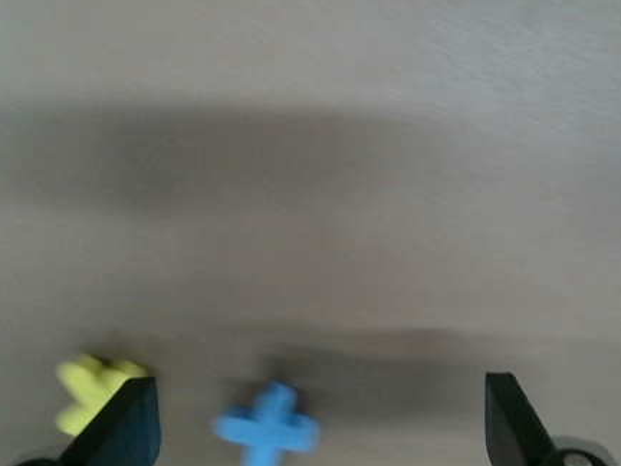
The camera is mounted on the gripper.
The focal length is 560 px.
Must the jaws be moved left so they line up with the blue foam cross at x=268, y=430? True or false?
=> true
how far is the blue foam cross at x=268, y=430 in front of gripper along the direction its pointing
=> 1.0 cm
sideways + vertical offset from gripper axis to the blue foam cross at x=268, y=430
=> left by 1.8 cm; down by 2.0 cm
